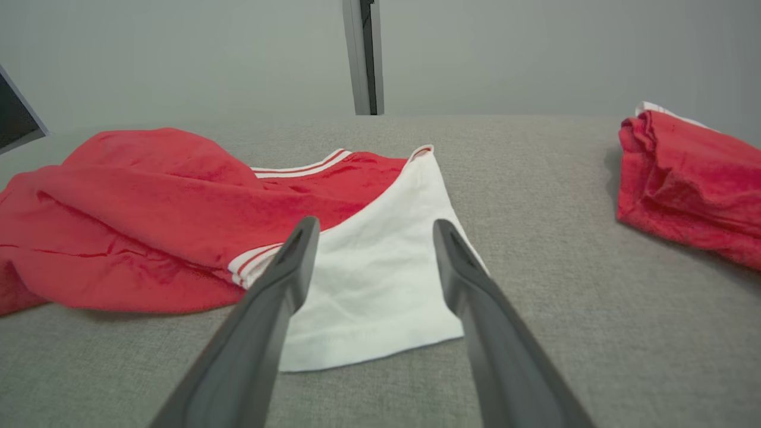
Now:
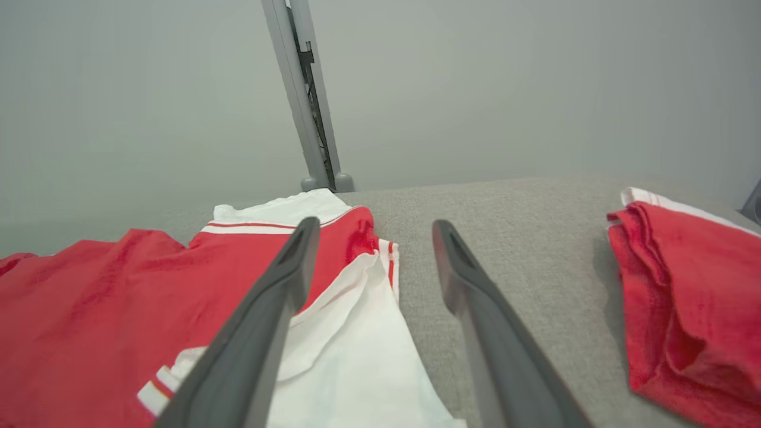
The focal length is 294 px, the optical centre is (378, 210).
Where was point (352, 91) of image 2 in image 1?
[405, 36]
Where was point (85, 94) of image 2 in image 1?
[167, 20]
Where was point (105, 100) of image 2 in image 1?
[183, 28]
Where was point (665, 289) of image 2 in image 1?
[652, 152]
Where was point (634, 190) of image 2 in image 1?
[646, 103]
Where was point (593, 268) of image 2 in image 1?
[603, 162]
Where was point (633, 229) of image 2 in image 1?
[638, 125]
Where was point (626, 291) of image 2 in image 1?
[624, 160]
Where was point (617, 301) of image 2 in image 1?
[618, 180]
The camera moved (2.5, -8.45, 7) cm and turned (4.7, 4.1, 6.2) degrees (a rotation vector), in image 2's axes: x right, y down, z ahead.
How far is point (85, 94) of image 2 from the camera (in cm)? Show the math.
Same point in image 1: (167, 20)
Lens distortion: too large to triangulate
Estimated depth ≈ 54.9 cm
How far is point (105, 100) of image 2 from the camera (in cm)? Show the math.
Same point in image 1: (183, 28)
Lens distortion: too large to triangulate
Estimated depth ≈ 55.7 cm
